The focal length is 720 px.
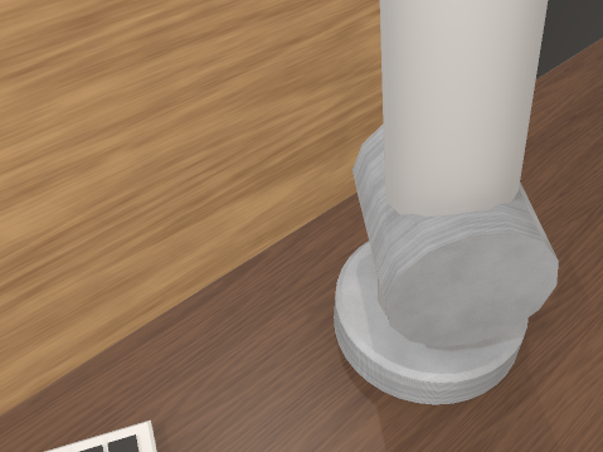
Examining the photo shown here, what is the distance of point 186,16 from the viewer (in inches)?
29.41

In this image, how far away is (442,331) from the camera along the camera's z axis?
434mm

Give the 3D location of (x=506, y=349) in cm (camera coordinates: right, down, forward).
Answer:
(13.6, 8.2, 46.7)

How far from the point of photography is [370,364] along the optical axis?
0.472 m

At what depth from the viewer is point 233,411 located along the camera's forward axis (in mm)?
479

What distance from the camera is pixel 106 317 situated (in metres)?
0.936

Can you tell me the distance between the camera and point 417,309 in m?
0.413

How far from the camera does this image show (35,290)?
830 mm

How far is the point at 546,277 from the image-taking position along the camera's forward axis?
408mm

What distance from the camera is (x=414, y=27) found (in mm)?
311
